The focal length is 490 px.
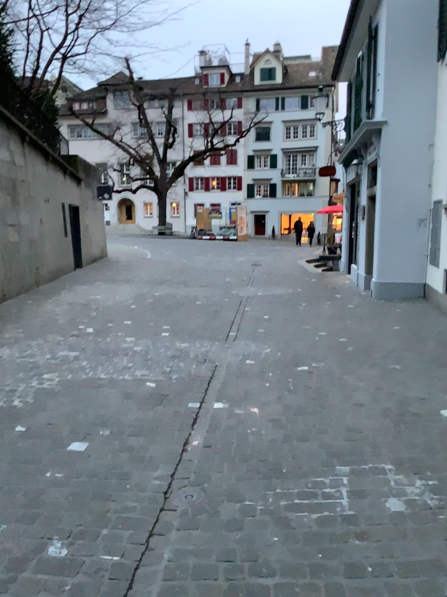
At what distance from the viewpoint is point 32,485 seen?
2518 mm

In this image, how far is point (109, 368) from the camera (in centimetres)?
449

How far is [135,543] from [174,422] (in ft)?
4.24

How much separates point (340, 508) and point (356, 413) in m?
1.17

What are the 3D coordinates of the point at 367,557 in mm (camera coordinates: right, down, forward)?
(574, 1046, 1922)

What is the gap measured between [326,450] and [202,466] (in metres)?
0.72

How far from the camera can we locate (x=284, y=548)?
2.01m

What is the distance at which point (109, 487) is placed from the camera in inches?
99.0

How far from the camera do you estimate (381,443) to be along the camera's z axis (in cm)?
286

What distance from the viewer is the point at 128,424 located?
3.31m

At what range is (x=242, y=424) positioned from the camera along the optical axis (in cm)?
329

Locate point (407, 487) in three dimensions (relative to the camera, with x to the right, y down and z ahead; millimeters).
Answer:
(899, 949, 2367)

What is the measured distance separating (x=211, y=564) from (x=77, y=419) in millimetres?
1731

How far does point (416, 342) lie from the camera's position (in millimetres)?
4863

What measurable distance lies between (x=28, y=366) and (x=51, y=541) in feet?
8.93

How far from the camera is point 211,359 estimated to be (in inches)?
189

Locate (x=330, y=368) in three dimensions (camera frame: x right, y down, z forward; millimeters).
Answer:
(962, 680, 4336)
